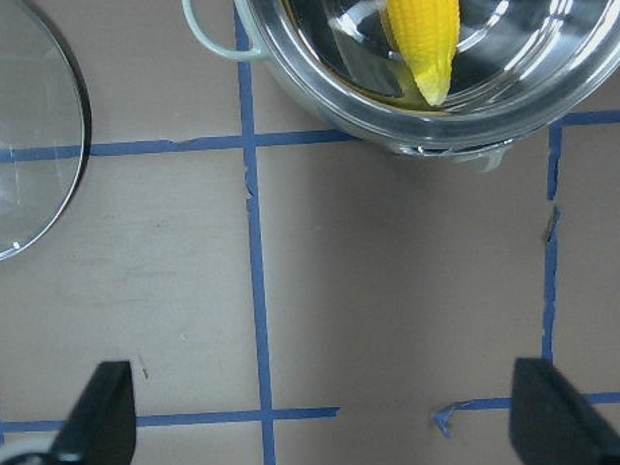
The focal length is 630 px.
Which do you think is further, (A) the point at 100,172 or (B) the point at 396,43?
(A) the point at 100,172

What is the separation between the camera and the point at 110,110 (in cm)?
48.9

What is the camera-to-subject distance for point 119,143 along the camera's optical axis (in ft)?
1.622

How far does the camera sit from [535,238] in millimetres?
524

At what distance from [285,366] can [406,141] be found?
0.253 meters

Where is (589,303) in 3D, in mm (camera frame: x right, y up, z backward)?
(233, -59, -539)

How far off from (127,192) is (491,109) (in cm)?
28.8

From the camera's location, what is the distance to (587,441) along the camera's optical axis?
11.2 centimetres

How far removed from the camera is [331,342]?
53.9cm

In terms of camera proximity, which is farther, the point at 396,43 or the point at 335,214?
the point at 335,214

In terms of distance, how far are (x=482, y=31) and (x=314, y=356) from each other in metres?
0.290

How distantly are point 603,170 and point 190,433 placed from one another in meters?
0.410

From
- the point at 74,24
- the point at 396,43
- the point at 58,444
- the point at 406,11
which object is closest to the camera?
the point at 58,444

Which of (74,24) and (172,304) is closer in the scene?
(74,24)

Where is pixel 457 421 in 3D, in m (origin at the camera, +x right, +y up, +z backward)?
(0.129, -0.165, -0.559)

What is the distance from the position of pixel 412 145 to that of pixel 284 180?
156 mm

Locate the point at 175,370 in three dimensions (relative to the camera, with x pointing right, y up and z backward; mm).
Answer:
(-116, -119, -540)

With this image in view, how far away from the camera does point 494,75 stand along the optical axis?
43.6cm

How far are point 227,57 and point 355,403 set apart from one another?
1.068 ft

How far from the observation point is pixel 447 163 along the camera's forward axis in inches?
20.00

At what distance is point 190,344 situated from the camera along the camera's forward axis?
0.535 metres

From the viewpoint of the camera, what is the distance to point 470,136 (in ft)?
1.211

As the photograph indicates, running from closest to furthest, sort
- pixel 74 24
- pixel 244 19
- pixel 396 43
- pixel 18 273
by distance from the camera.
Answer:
1. pixel 244 19
2. pixel 396 43
3. pixel 74 24
4. pixel 18 273
